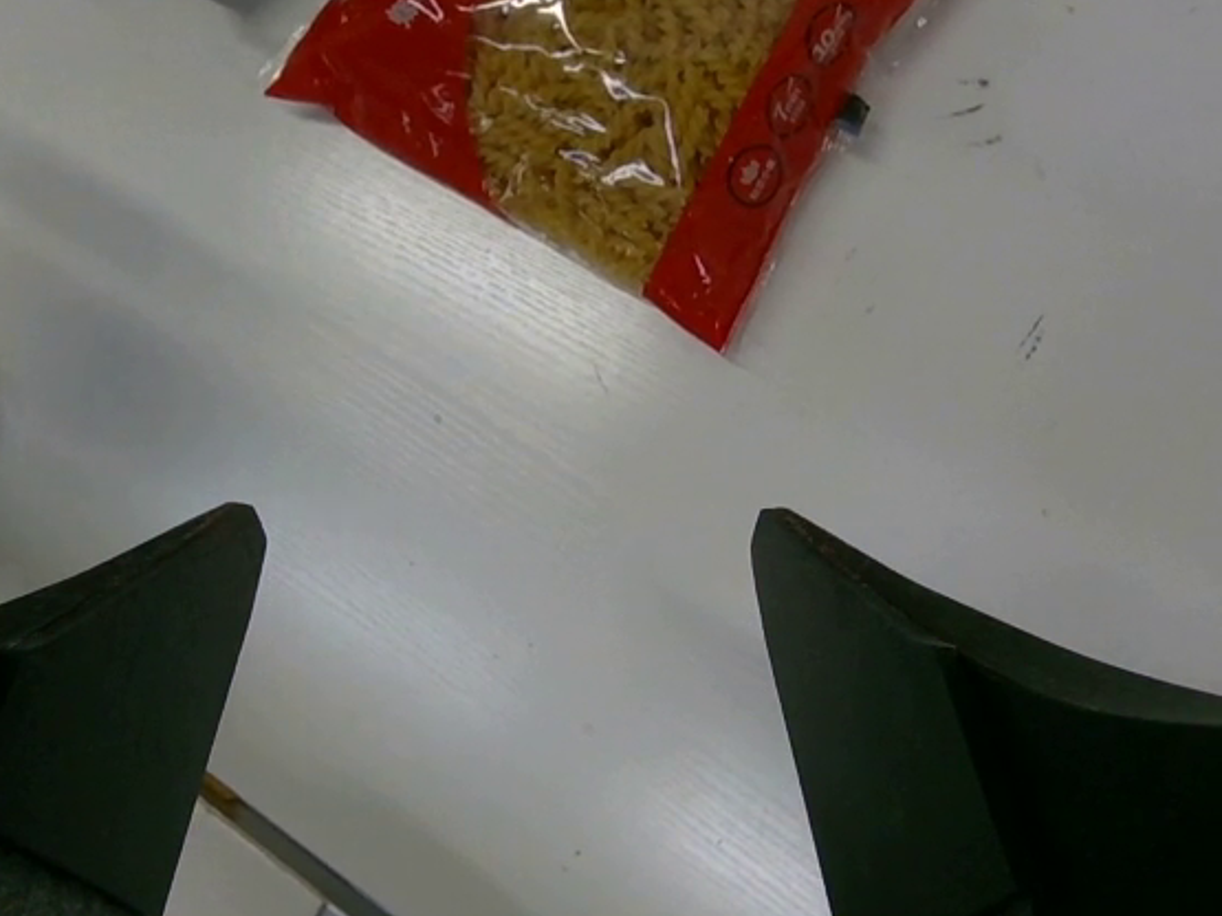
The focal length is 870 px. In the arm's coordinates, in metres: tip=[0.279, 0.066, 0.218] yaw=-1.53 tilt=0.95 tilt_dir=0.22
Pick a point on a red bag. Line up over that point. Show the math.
Red bag: at (650, 47)
Going straight down, the gripper lands at: (650, 491)
Gap right in the picture ≈ 0.007 m
Gap up in the picture ≈ 0.162 m
Picture right, in the arm's axes = (cos(yaw), sin(yaw)) = (cos(-1.53), sin(-1.53)) = (0.041, -0.999)
Picture up, in the arm's axes = (-sin(yaw), cos(yaw)) = (0.999, 0.041)
Move = gap right × picture right + gap up × picture up = 0.007 × (0.041, -0.999) + 0.162 × (0.999, 0.041) = (0.162, 0.000) m
Goal = tip + move = (0.279, 0.066) + (0.162, 0.000) = (0.441, 0.066) m
Length of the move = √(0.162² + 0.000²) = 0.162 m
Already lined up (within 0.02 m)? 0.162 ≥ 0.02, so no
